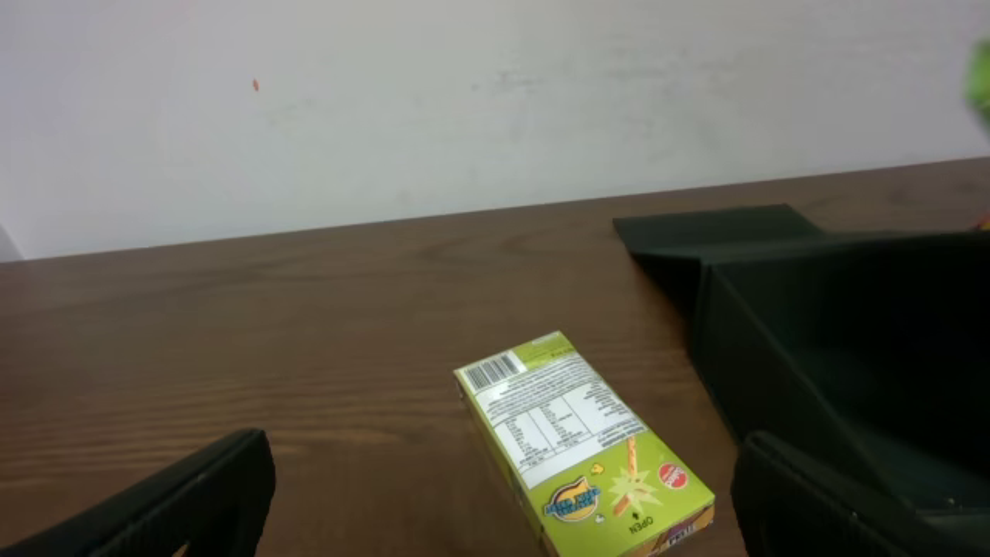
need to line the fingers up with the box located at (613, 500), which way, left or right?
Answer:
right
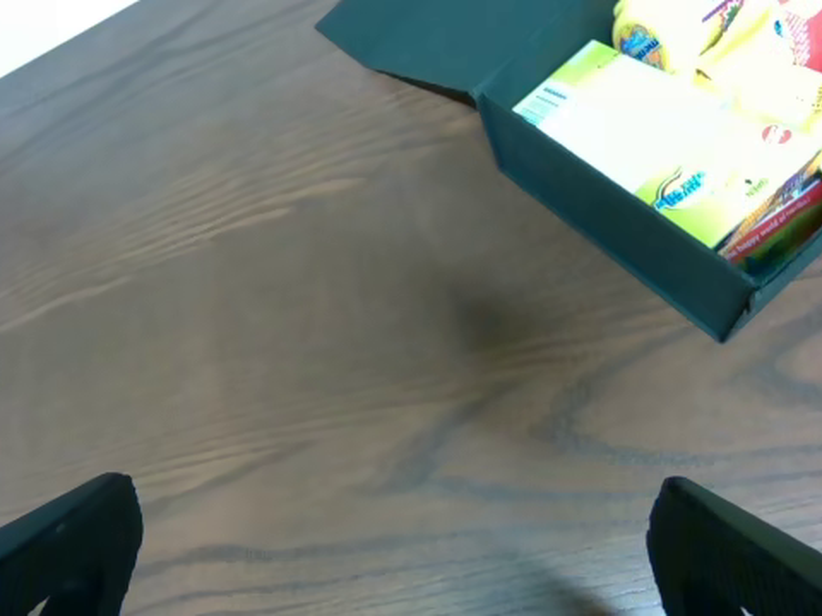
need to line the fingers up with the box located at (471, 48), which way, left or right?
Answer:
right
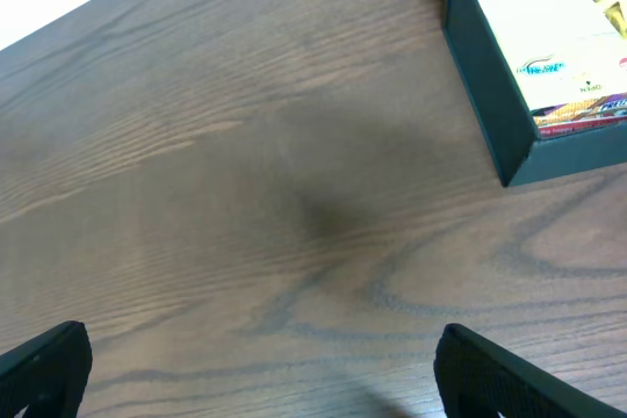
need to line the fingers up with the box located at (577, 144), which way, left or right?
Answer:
right
